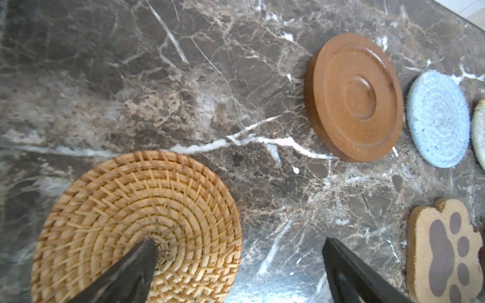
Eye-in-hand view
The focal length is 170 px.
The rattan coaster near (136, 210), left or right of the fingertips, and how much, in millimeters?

Something like 56 millimeters to the left.

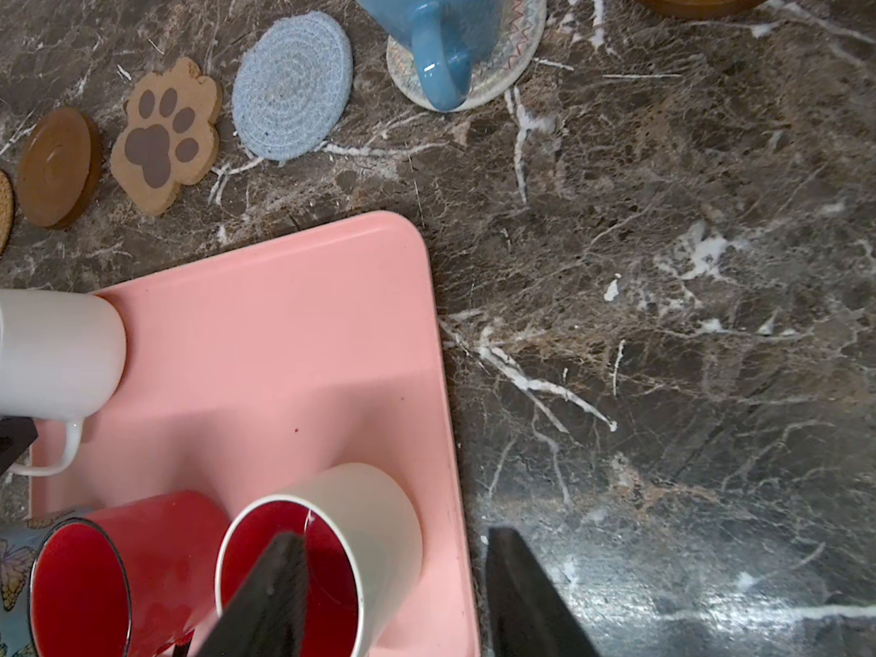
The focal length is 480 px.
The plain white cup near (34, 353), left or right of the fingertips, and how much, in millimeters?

Something like 247 millimeters to the left.

